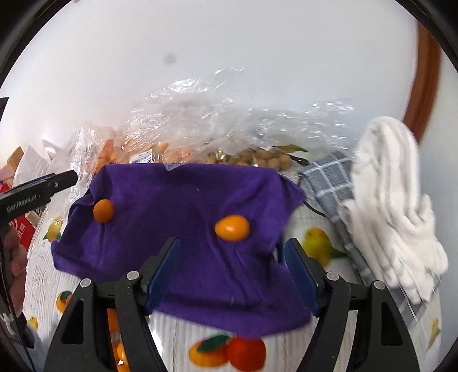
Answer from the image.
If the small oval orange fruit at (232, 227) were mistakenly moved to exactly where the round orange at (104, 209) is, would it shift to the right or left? left
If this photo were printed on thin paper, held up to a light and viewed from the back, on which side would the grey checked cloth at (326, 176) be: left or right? left
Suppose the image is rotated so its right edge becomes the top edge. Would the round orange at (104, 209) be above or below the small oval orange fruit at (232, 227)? below
